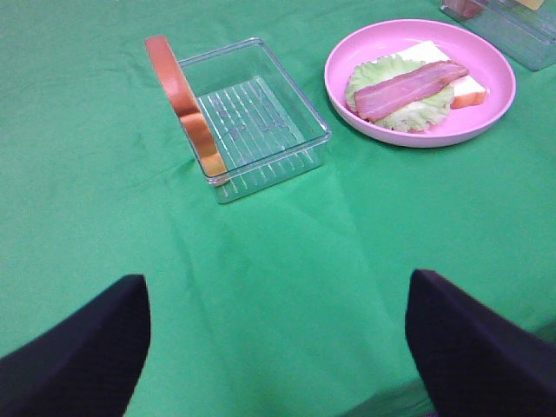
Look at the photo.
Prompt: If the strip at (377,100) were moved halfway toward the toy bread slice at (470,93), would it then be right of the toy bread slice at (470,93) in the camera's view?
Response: no

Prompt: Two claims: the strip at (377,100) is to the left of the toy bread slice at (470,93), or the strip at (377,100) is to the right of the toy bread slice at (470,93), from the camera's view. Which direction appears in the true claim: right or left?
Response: left

